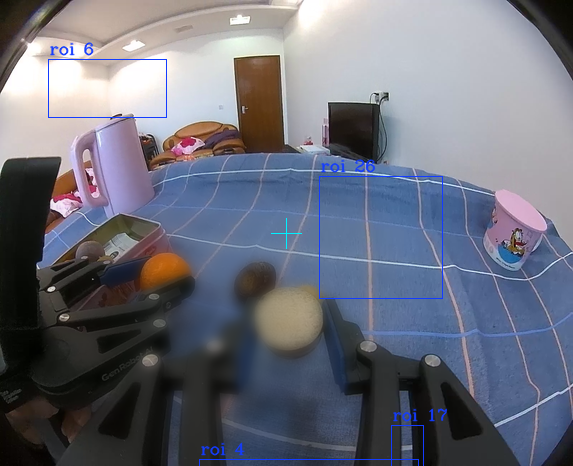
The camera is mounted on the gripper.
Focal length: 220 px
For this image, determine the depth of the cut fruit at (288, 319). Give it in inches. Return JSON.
{"result_in": 3.9}

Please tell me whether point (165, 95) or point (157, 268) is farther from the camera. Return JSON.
{"result": "point (165, 95)"}

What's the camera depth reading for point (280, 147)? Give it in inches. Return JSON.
{"result_in": 163.6}

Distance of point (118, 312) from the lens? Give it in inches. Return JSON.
{"result_in": 3.5}

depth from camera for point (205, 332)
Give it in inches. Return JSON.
{"result_in": 6.5}

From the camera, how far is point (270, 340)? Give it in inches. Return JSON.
{"result_in": 3.6}

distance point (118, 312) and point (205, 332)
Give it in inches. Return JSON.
{"result_in": 3.4}

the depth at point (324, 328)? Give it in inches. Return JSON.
{"result_in": 3.9}

